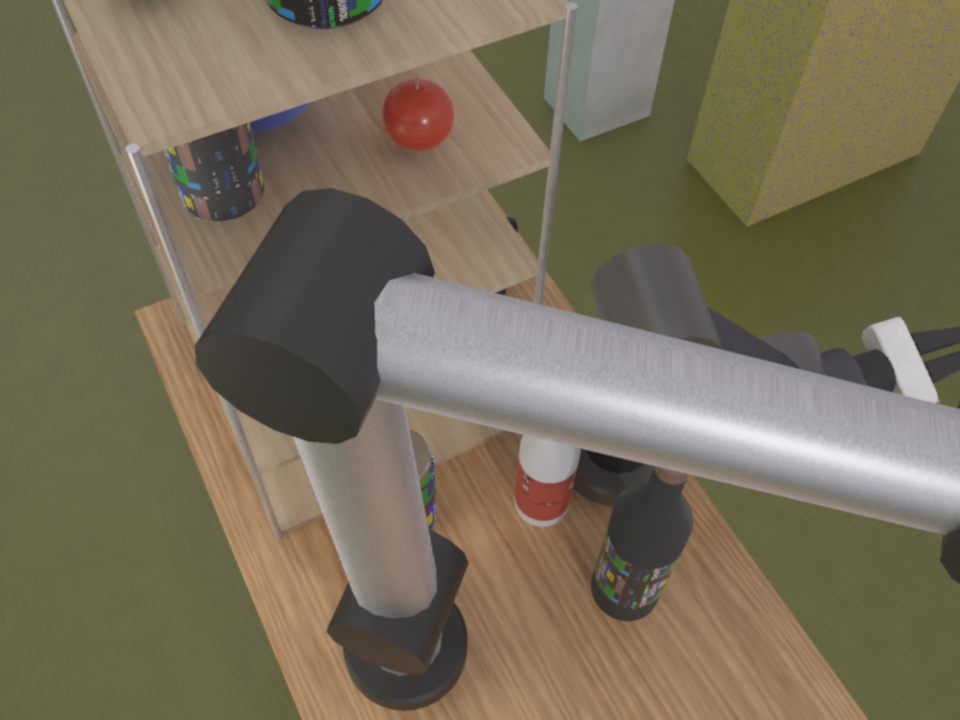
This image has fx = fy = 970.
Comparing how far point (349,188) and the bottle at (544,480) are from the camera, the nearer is point (349,188).
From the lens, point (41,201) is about two thousand five hundred forty millimetres away.
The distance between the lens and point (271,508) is one thousand thirty-three millimetres.
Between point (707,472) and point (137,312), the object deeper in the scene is point (137,312).
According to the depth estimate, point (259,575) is one thousand seventy-two millimetres from the camera.
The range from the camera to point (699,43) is two thousand nine hundred forty-eight millimetres.
